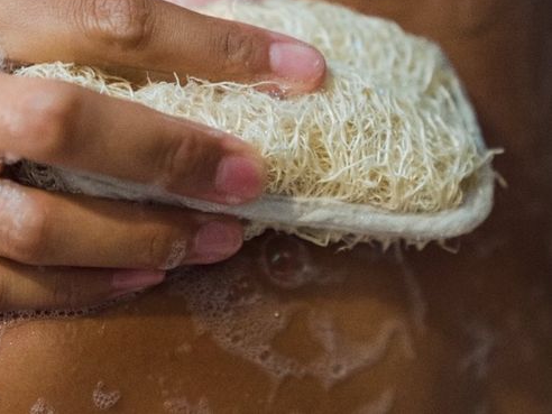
Seen from the camera, the loofah sponge at <330, 132> lies at a depth of 12.0 in.
